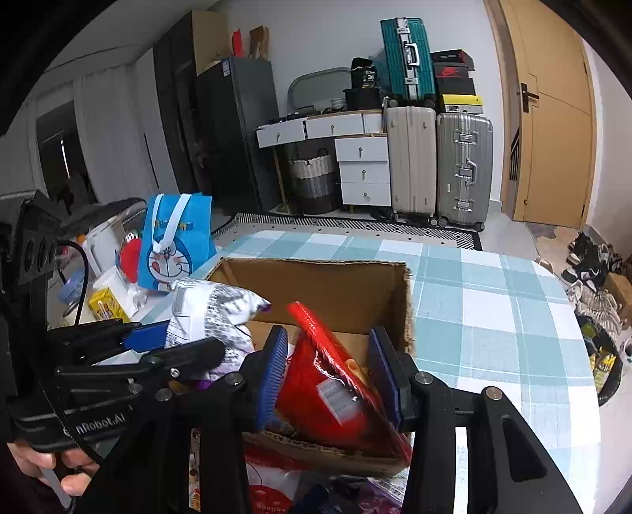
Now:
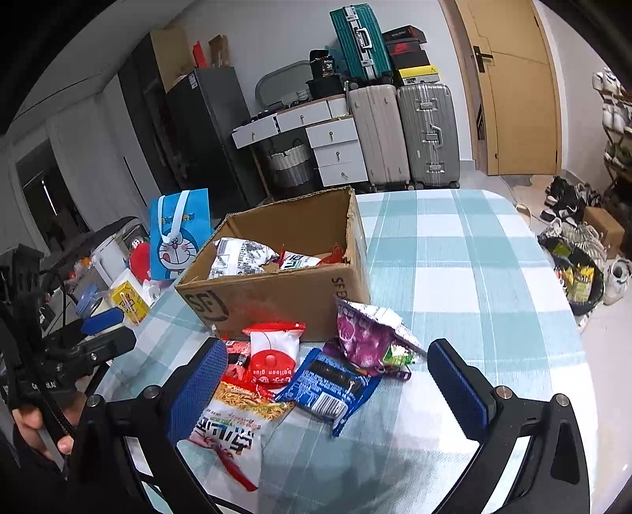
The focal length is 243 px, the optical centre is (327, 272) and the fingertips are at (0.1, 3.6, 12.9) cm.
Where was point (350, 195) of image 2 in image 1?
[406, 283]
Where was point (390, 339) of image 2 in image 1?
out of view
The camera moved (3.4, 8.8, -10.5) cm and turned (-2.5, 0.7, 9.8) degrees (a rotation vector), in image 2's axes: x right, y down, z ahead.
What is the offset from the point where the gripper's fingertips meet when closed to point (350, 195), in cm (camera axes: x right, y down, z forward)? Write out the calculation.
In image 1: (406, 283)
Lens distortion: small
With the camera's turn undone = (406, 283) rotated by (2.5, -0.7, -9.8) degrees = (403, 259)
Parallax in y = 259 - 195 = 64 px
Pixels from centre = 259 - 272 = -13 px
Depth = (focal length * move down - pixels from centre * move ahead) / parallax = (243 * 8.8 - (-13) * (-10.5)) / 64 = (2138.4 - 136.5) / 64 = 2001.9 / 64 = 31.3 cm
Right of the camera: about 3.0 cm
Down from the camera: about -10.3 cm
From the fingertips = (right, down, depth) - fingertips = (3.0, -10.3, 31.3) - (0.1, 3.6, 12.9) = (2.9, -13.9, 18.4) cm
Would the fingertips close on that exact spot? no
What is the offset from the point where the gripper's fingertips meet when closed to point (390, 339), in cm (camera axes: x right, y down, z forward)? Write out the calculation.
In image 1: out of view, so can't triangulate
Depth by eye: about 19.5 cm
Right of the camera: about 5.3 cm
Down from the camera: about 5.6 cm
From the fingertips = (right, down, depth) - fingertips = (5.3, 5.6, 19.5) - (0.1, 3.6, 12.9) = (5.2, 2.0, 6.6) cm
Would the fingertips close on that exact spot? no
